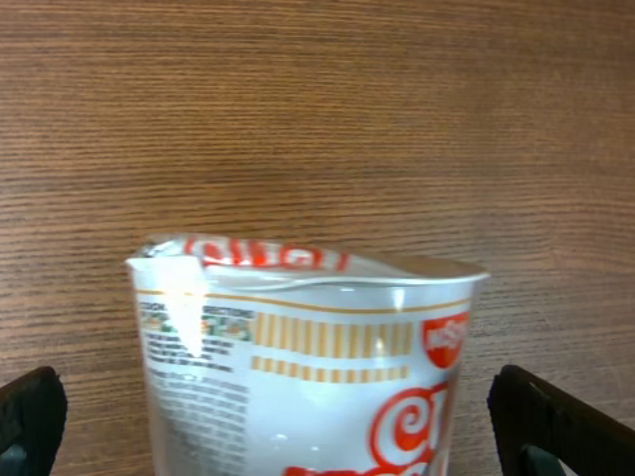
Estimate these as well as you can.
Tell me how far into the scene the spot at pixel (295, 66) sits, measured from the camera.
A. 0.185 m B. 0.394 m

A

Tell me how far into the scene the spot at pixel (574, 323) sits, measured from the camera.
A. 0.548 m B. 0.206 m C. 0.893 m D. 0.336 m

B

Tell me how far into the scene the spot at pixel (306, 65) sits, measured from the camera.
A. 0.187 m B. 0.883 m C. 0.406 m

A

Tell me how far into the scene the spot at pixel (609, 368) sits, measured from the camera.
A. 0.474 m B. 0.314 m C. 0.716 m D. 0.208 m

D

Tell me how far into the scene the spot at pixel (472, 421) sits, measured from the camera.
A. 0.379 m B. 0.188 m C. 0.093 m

B

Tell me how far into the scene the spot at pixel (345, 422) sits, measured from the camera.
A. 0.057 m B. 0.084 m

B

